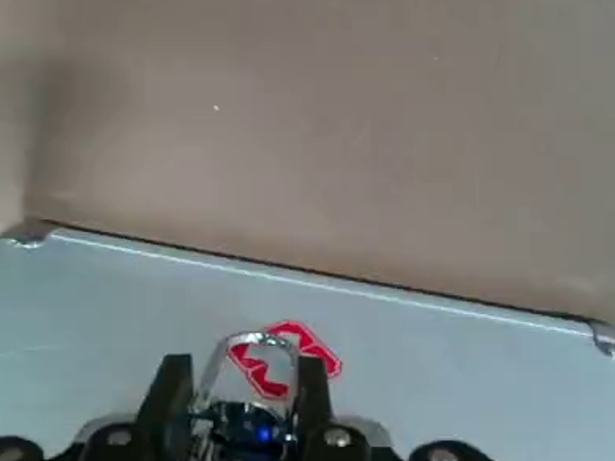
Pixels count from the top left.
Q: Which of the point at (247, 237) and the box near (435, 356) is the camera farther from?
[1] the box near (435, 356) [2] the point at (247, 237)
A: [2]
Q: Which of the small metal latch near (244, 390) and the point at (168, 76) is the camera farther from?
[1] the point at (168, 76) [2] the small metal latch near (244, 390)
A: [1]
Q: Which of the point at (245, 428) and the point at (568, 284) is the camera farther from?
[1] the point at (568, 284) [2] the point at (245, 428)
A: [1]
Q: Given 0.4 meters, is the point at (451, 146) nearer the camera than that?
[1] Yes [2] No
A: [1]
